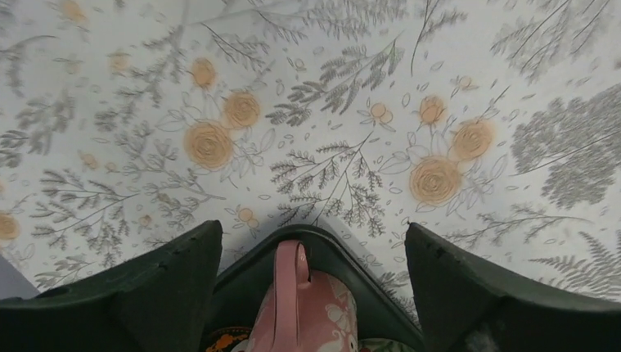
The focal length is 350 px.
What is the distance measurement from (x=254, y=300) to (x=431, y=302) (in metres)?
0.247

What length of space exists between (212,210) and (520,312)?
0.271m

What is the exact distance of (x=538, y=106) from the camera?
25.0 centimetres

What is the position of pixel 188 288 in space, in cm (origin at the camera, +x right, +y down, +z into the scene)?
(-3.8, 3.5, 10.8)

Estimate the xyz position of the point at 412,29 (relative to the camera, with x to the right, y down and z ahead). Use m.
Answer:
(0.071, -0.102, 0.244)

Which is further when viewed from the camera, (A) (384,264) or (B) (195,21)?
(A) (384,264)

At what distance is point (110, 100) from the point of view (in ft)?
0.926

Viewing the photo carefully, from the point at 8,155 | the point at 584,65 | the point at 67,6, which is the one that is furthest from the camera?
the point at 8,155

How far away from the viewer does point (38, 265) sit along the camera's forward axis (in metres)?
0.342

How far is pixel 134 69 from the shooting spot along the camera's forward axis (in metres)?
0.273

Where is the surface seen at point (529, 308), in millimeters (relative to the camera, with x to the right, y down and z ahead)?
(38, 23, 59)

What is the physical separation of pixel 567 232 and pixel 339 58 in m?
0.228

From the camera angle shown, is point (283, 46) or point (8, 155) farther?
point (8, 155)

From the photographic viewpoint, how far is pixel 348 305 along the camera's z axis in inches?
11.34

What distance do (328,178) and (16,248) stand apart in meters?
0.309

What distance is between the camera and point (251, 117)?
0.275 m

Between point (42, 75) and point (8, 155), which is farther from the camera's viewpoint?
point (8, 155)

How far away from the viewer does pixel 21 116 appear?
29.5 centimetres

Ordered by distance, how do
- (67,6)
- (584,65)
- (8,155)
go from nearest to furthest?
1. (584,65)
2. (67,6)
3. (8,155)

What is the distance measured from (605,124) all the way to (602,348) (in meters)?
0.272

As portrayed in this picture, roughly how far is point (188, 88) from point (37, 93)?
5.06 inches

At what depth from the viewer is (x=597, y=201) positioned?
0.266m

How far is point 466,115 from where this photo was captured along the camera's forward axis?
25.7 centimetres
